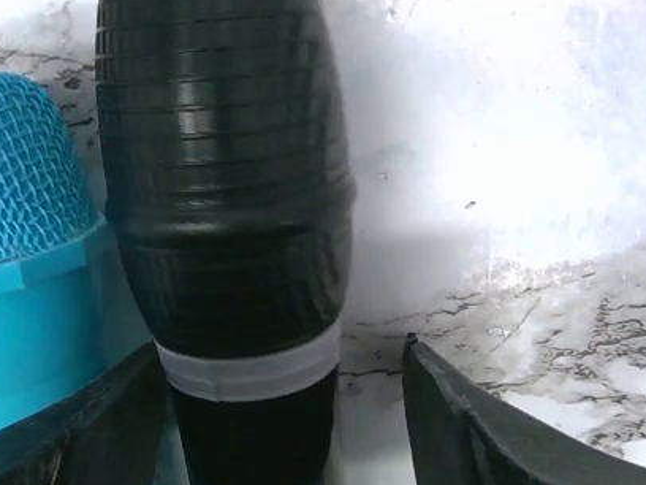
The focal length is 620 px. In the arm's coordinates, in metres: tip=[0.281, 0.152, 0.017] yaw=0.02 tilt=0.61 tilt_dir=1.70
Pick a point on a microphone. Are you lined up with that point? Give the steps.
Microphone: at (230, 183)
Spot straight below the gripper: (284, 359)
Error right in the picture ~ -0.003 m
Error up in the picture ~ 0.046 m
Picture right, in the arm's axes = (cos(yaw), sin(yaw)) = (cos(0.02), sin(0.02)) = (1.000, 0.020)
Picture up, in the arm's axes = (-sin(yaw), cos(yaw)) = (-0.020, 1.000)
Move = error right * picture right + error up * picture up = -0.003 * (1.000, 0.020) + 0.046 * (-0.020, 1.000) = (-0.004, 0.046) m
Target = tip + move = (0.281, 0.152) + (-0.004, 0.046) = (0.277, 0.198) m
Distance to move = sqrt((-0.004)**2 + 0.046**2) = 0.046 m
Lined up (within 0.02 m)? 0.046 >= 0.02, so no
